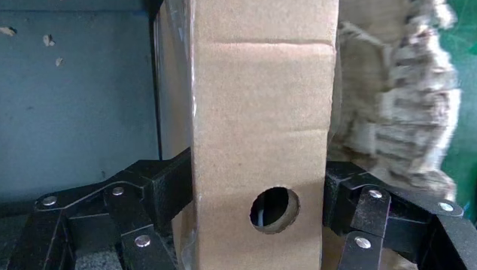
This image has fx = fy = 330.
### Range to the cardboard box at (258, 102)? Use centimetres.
roughly 11.6 centimetres

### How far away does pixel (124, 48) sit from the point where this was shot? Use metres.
roughly 0.305 metres

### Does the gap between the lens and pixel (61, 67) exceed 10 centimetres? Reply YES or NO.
YES

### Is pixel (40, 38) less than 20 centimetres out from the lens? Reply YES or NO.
NO

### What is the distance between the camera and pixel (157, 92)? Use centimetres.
roughly 32.1 centimetres

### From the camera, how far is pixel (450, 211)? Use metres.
roughly 0.103 metres

